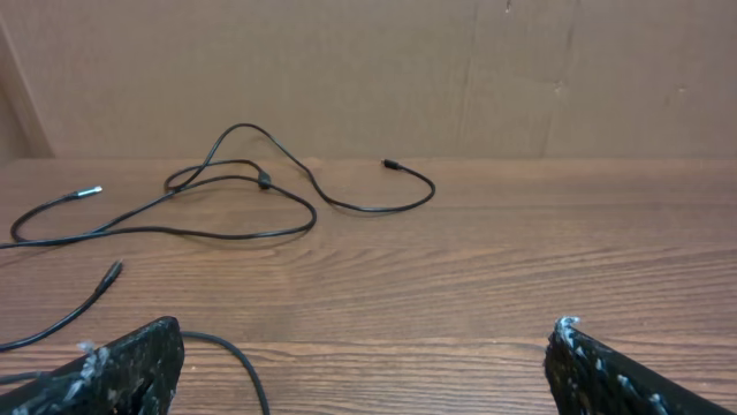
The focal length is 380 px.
### The surface at <85, 161> vs the surface at <152, 200>, which is nearer the lens? Answer in a sentence.
Checking the surface at <85, 161> against the surface at <152, 200>, the one with less depth is the surface at <152, 200>.

### Estimate how far from the lens the surface at <655, 21> is. Use centimetres. Answer in a sentence.
The distance from the camera to the surface at <655, 21> is 53.5 cm.

### What depth does the camera see the surface at <678, 295> at, in centimetres? Answer in a sentence.
In this image, the depth of the surface at <678, 295> is roughly 34.4 cm.

### In this photo, does the surface at <195, 171> lie less than 40 cm from the point the shot was taken from?
Nope.

